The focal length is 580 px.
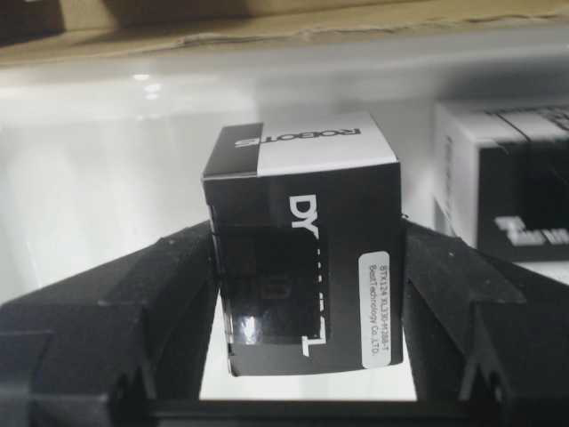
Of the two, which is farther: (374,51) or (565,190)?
(374,51)

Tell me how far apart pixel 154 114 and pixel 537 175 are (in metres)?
0.128

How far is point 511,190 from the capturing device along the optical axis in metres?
0.157

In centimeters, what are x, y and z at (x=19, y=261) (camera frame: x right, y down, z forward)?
(-10.6, 1.6, 23.4)

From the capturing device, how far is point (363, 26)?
140mm

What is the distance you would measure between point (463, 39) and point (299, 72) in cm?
5.4

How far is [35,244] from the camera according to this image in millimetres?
231

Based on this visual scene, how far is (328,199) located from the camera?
13.9 cm

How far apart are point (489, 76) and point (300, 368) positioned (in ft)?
0.374

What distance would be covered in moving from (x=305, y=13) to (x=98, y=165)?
0.093m

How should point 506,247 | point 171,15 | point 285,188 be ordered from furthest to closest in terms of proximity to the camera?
point 171,15, point 506,247, point 285,188

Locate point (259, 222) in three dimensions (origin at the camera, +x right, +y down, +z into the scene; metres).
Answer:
(-0.005, 0.000, 0.142)

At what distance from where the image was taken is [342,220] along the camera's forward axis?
0.141 meters

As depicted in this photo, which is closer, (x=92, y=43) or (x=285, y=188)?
(x=285, y=188)

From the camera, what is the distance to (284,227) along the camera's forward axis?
0.468ft

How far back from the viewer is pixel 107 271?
0.108 m

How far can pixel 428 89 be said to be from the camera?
196mm

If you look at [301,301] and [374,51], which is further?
[374,51]

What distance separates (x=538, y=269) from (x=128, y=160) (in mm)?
144

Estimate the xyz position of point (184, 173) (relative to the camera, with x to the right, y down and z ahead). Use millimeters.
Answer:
(-36, -18, 216)

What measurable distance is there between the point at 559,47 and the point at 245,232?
0.351 feet

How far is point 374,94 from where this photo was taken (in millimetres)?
199

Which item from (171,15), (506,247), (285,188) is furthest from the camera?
(171,15)
